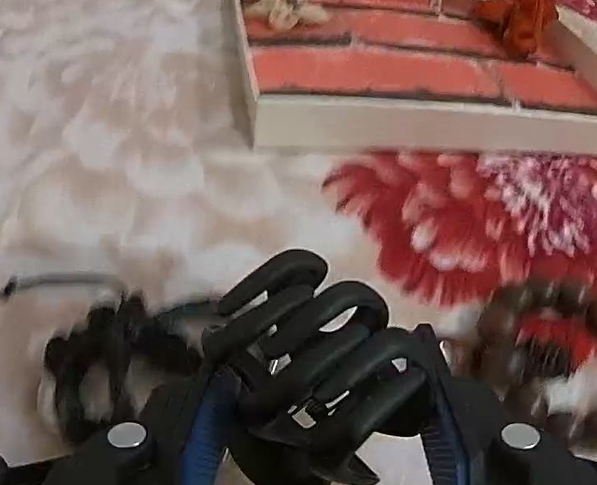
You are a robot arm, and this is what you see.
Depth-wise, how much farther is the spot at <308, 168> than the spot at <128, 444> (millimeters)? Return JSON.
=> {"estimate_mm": 196}
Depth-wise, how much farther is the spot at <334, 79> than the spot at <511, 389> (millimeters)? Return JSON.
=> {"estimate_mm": 157}
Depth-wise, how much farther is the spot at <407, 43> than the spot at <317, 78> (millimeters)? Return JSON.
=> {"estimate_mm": 57}
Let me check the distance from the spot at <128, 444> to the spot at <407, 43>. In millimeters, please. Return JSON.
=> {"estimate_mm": 395}
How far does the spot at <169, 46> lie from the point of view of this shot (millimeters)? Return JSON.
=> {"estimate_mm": 346}
